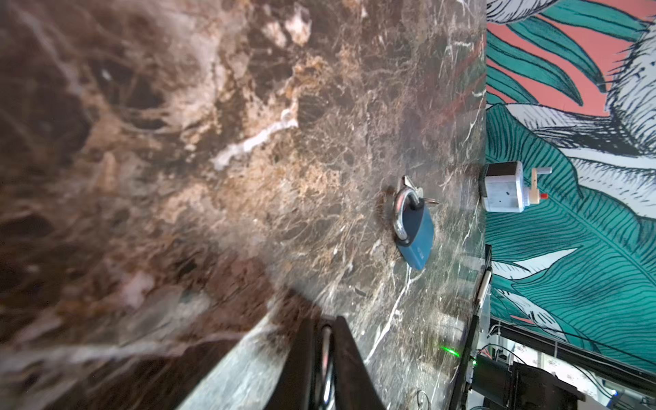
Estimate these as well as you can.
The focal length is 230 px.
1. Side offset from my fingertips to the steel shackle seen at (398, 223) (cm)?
right: 5.9 cm
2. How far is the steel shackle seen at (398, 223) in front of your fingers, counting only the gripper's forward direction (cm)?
8.1 cm
